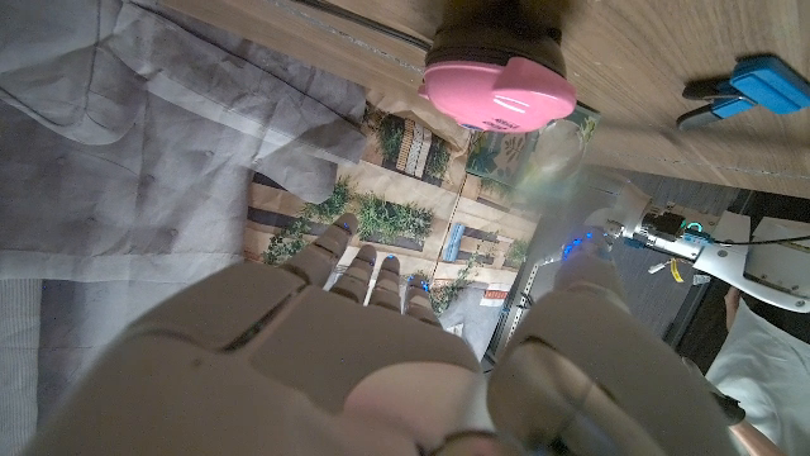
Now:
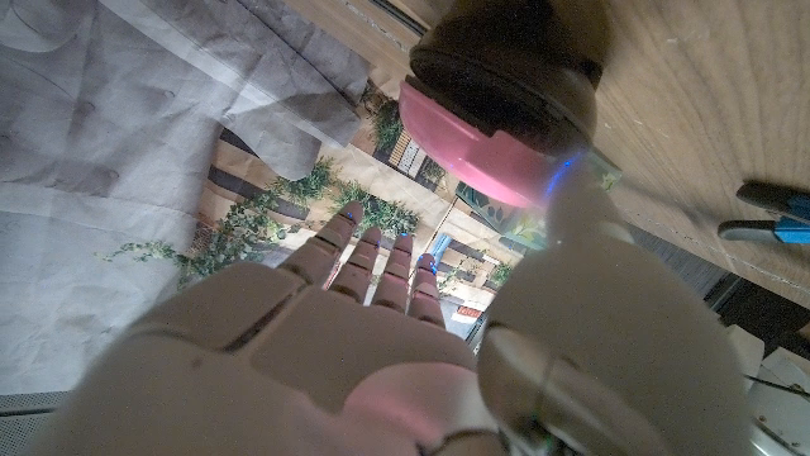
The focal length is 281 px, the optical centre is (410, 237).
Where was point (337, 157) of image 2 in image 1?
[352, 174]
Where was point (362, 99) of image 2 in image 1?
[364, 119]
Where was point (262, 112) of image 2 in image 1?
[283, 151]
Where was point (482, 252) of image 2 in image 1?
[495, 234]
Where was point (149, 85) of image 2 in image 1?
[194, 149]
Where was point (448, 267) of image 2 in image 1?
[468, 254]
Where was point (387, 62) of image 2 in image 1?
[382, 81]
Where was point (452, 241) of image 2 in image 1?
[465, 228]
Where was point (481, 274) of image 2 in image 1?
[499, 255]
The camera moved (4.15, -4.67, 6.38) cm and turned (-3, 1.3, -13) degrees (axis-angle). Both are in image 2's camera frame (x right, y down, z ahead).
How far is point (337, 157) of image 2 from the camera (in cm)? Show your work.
Match in image 1: (352, 174)
Lens distortion: small
Corrected for the turn = (352, 174) rotated by (3, -1.3, 13) degrees = (362, 146)
Parallax in x = 362 - 337 = 25 px
Pixels from centre = 362 - 410 = -48 px
Depth = (focal length * move right - pixels from centre * move ahead) / parallax = (281 * 4.15 - (-48) * 6.38) / 25 = (1166.15 - (-306.24)) / 25 = 1472.39 / 25 = 58.9 cm
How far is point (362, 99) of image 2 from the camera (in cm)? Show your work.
Match in image 1: (364, 119)
Lens distortion: small, but non-square pixels can throw off triangulation
Depth by eye: about 58.6 cm
